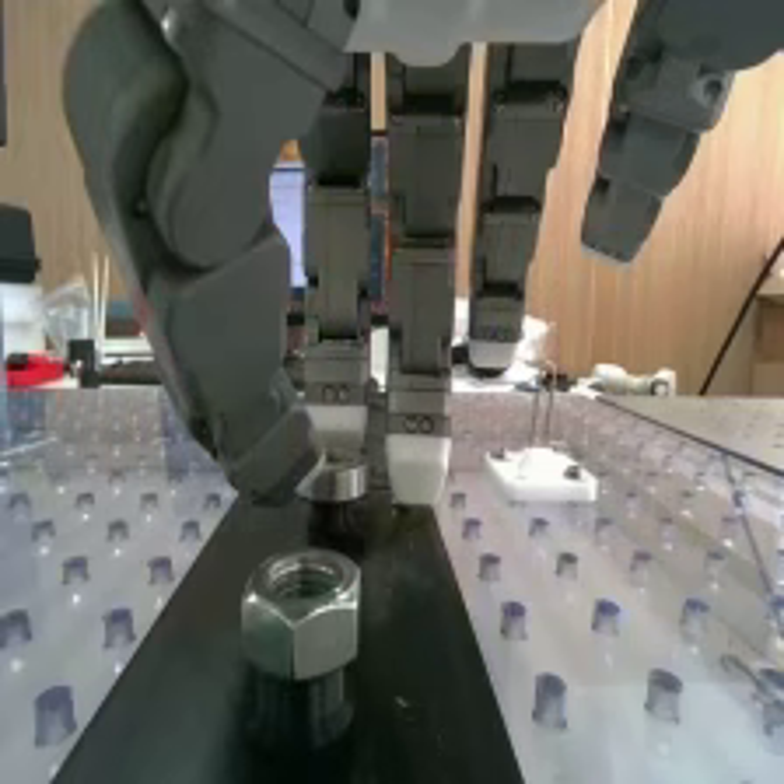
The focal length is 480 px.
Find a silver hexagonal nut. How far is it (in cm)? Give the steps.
Location: (299, 610)
Edges: (243, 616), (358, 616)
Size in pixels = 358 - 243 = 115 px
Physical size: about 1.8 cm
Depth = focal length * physical size / size in pixels = 480 * 1.8 / 115 = 7.5 cm
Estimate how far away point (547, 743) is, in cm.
8.6
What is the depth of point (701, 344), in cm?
275.9
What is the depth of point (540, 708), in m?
0.093
